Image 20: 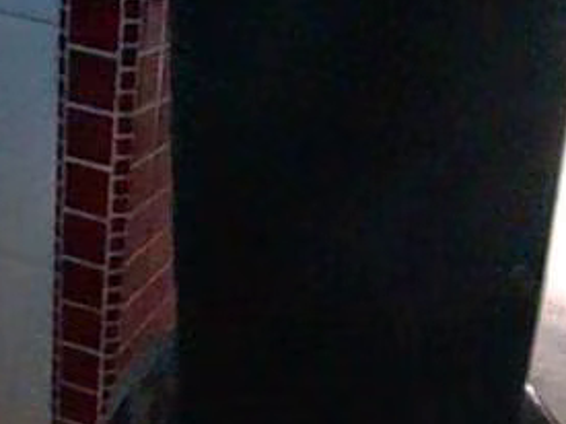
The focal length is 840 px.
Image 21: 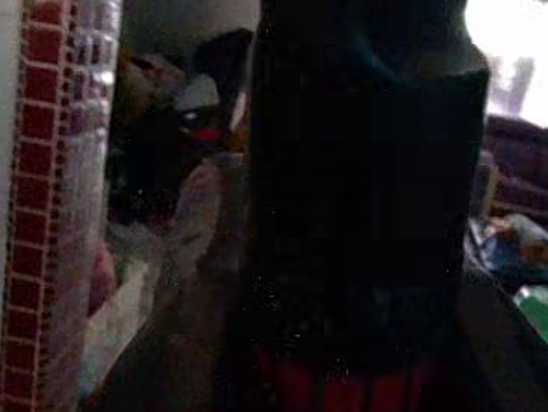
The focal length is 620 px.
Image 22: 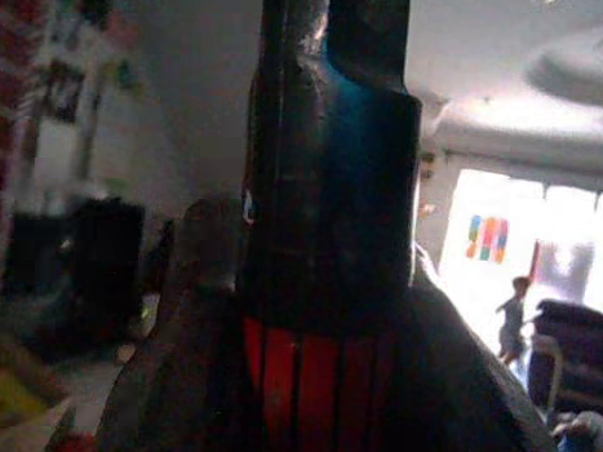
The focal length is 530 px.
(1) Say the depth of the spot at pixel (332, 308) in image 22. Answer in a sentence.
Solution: Its depth is about 6.3 cm.
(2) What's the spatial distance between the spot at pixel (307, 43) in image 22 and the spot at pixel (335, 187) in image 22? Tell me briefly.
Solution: Best guess: 1.7 cm.
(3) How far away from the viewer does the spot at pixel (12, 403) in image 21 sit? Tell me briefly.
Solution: Roughly 85.4 cm.
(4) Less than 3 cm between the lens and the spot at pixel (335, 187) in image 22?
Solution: No
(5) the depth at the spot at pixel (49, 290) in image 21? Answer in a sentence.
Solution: That's 81.1 cm.
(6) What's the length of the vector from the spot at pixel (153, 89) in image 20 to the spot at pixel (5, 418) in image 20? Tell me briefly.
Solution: 38.1 cm
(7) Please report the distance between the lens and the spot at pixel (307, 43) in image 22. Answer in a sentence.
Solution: The spot at pixel (307, 43) in image 22 sits about 6.1 cm away.
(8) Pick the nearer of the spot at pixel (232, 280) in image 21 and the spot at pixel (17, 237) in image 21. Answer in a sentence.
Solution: The spot at pixel (232, 280) in image 21 sits closer.
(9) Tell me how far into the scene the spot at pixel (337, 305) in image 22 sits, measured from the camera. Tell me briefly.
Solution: Approximately 6.3 cm.
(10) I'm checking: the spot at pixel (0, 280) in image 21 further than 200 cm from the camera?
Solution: No
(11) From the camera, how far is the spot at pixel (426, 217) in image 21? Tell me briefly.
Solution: Close to 5.7 cm.
